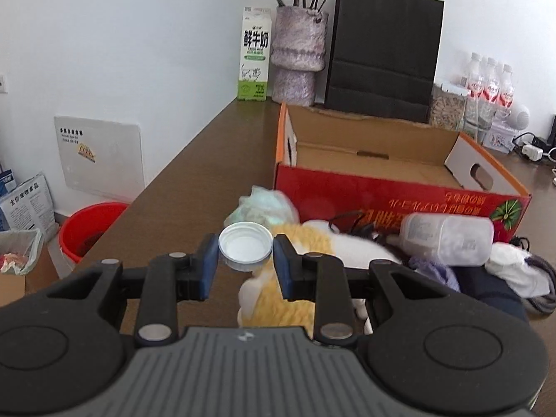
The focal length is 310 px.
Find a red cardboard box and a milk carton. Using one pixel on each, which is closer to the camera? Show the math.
Red cardboard box: pixel (338, 163), depth ≈ 48.2 cm
Milk carton: pixel (257, 23), depth ≈ 70.9 cm
Depths: 48.2 < 70.9
Answer: red cardboard box
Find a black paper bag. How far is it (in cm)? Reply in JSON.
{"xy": [386, 34], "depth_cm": 63.5}
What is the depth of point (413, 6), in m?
0.59
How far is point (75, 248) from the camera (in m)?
0.96
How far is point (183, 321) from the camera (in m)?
0.21
